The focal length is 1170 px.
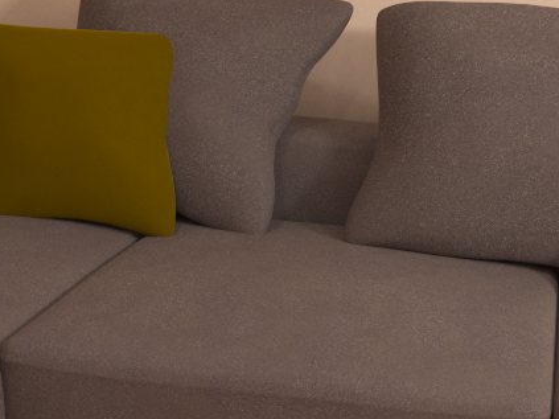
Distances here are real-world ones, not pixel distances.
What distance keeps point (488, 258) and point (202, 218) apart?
707 mm

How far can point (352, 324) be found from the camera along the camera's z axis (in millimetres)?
2202

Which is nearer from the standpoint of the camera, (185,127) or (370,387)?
(370,387)

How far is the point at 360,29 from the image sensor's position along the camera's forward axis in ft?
10.9

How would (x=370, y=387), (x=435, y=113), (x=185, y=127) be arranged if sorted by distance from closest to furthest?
(x=370, y=387) → (x=435, y=113) → (x=185, y=127)

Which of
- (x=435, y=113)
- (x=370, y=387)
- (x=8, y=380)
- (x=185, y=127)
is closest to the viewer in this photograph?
(x=370, y=387)

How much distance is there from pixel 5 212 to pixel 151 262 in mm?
452

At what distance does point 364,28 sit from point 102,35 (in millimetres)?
758

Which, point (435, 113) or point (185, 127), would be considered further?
point (185, 127)

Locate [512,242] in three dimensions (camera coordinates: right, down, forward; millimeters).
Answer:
(523, 73, 2603)

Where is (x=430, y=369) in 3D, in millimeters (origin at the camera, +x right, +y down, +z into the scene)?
(265, 282, 2048)

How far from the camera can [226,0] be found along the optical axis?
3042 mm

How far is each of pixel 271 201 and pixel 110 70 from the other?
49 cm

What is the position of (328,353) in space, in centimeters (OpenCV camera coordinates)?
(9, 26, 210)

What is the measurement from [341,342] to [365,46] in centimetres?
139

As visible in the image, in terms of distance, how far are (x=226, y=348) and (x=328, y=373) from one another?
0.66 feet

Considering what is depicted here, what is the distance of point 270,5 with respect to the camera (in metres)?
3.00

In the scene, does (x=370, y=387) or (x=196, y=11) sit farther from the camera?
(x=196, y=11)

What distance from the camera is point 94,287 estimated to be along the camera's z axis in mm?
2436

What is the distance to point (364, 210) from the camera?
108 inches

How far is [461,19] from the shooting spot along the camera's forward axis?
8.96 ft

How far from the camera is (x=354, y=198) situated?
2967 millimetres

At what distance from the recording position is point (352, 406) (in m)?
2.02
